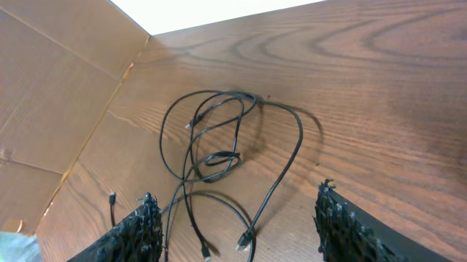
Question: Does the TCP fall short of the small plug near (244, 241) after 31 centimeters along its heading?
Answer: no

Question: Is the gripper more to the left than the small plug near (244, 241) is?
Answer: yes

